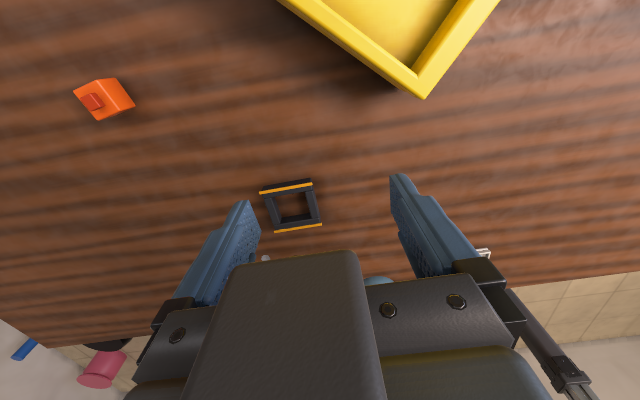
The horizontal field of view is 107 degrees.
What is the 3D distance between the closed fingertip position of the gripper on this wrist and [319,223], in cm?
33.8

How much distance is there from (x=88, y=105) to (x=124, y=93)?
5.2 cm

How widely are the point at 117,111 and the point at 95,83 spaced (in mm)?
41

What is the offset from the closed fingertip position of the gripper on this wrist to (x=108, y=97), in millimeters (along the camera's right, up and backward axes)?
(-312, 154, -190)

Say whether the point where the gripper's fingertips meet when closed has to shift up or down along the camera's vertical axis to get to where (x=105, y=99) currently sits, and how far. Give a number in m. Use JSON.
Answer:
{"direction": "up", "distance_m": 0.152}

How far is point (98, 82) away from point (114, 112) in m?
0.041

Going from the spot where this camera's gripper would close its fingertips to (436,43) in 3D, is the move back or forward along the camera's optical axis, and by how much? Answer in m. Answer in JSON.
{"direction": "forward", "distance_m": 0.127}

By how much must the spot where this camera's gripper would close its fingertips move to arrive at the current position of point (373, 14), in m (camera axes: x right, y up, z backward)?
(0.066, 0.234, -0.135)

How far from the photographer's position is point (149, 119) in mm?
404

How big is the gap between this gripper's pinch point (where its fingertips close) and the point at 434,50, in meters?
0.260

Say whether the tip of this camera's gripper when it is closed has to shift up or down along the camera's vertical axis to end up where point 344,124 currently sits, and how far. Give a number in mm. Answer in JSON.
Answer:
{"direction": "up", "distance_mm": 136}

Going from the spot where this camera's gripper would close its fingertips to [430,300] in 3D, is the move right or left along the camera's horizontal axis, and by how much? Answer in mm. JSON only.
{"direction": "right", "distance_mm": 29}

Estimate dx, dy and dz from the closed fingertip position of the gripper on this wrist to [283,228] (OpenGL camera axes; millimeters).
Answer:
(-78, -57, -343)

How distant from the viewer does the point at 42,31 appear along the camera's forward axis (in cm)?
33.7

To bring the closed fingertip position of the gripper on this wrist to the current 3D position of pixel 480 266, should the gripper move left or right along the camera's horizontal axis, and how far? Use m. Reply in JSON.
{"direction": "right", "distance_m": 0.053}

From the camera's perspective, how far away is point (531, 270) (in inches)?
24.60

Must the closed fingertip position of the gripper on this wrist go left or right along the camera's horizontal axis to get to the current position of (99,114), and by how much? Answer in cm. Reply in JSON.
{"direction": "left", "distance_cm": 33.7}

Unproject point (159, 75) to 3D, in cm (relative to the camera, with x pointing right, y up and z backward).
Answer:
(-25.1, 19.5, -36.9)

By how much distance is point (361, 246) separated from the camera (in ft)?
1.864

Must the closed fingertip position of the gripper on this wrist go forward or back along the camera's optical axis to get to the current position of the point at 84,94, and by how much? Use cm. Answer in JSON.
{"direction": "forward", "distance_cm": 18.7}
